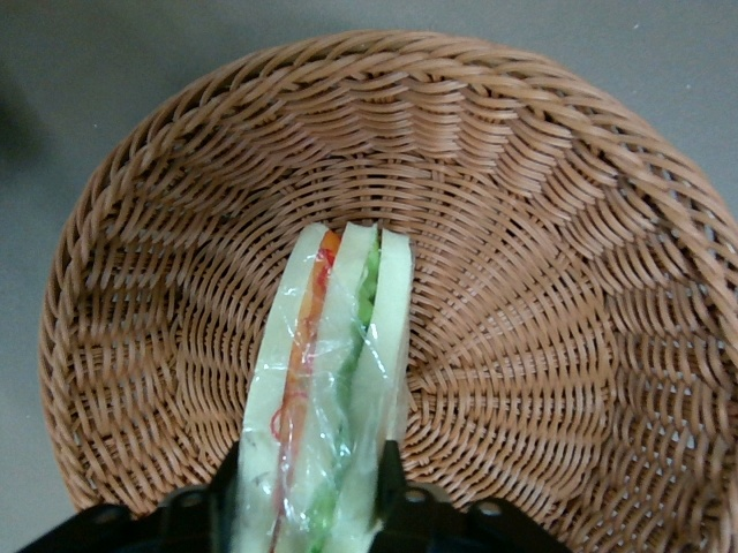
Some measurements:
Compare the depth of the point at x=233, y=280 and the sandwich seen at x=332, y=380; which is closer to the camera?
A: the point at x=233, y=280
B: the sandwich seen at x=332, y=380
B
